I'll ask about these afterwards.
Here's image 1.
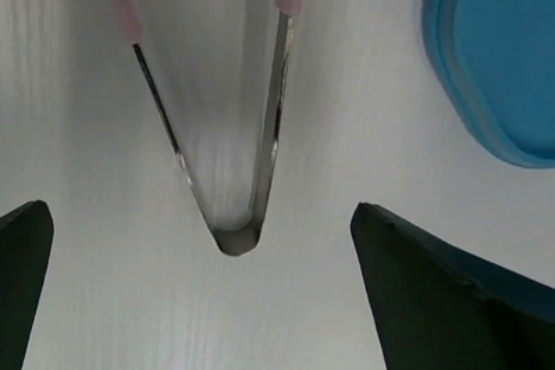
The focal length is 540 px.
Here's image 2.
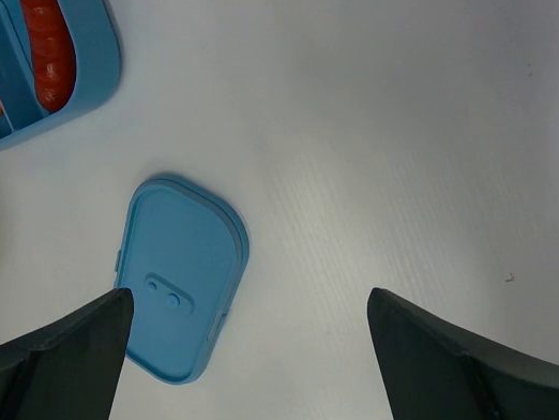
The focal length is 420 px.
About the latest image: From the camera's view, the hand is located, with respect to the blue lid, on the right.
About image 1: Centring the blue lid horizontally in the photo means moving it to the left.
